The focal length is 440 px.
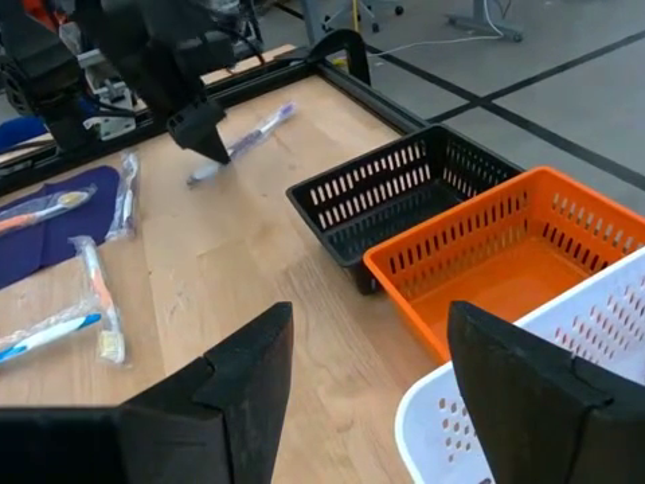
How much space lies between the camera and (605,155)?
171.5cm

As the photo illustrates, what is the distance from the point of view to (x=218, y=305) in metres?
0.360

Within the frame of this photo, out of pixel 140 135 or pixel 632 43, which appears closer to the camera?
pixel 140 135

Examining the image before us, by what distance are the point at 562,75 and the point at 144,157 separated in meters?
2.356

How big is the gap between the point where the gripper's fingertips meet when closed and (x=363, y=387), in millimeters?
185

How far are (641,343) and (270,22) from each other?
425.8 centimetres

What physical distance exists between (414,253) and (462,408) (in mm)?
120

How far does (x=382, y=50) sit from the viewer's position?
306.8 cm

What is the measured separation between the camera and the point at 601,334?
223 millimetres

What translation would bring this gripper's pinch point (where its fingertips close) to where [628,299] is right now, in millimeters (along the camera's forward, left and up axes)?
(107, -142, -9)

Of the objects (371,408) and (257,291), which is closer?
(371,408)

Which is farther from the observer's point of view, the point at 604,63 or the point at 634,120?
the point at 604,63

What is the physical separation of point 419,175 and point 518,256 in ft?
0.395

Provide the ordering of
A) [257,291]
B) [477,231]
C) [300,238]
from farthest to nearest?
[300,238], [257,291], [477,231]

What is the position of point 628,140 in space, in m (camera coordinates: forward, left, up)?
(1.749, -1.241, 0.412)

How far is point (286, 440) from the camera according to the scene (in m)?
0.263

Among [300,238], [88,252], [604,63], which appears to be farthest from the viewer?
[604,63]

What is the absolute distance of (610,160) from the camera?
1.680 metres

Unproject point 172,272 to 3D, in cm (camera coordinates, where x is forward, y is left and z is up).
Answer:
(40.3, 13.8, -2.8)

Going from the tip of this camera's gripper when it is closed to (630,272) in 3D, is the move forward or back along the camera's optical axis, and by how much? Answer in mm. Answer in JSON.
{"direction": "forward", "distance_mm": 95}

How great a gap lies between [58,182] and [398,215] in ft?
1.545

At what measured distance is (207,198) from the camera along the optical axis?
1.591 ft

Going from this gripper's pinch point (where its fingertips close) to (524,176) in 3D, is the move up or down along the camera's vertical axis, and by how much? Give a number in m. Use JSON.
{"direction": "up", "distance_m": 0.065}

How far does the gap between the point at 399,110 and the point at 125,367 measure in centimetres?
38.1

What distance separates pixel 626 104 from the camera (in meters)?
1.944

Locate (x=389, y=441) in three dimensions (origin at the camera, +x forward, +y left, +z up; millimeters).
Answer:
(250, -38, -115)

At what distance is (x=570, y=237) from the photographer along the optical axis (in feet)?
0.993
